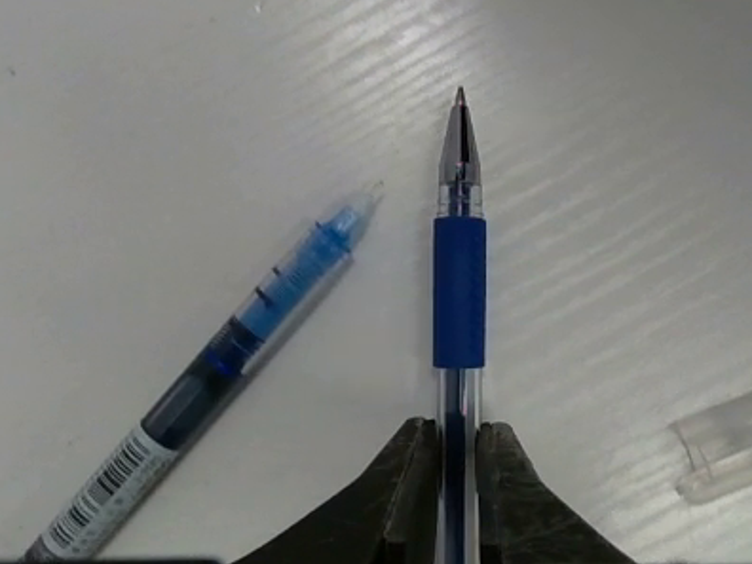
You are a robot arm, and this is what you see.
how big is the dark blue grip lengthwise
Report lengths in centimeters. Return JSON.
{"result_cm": 2.9}
